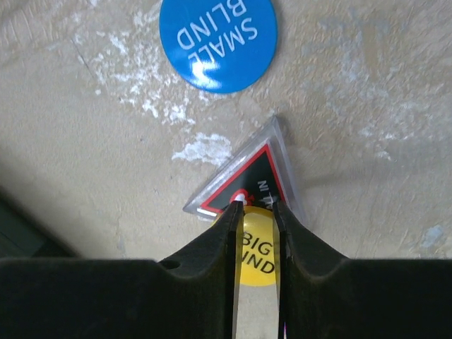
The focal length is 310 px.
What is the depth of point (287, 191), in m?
0.156
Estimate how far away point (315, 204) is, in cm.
16.2
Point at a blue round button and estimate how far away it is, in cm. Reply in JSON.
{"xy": [217, 32], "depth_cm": 12.5}
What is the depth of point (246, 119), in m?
0.146
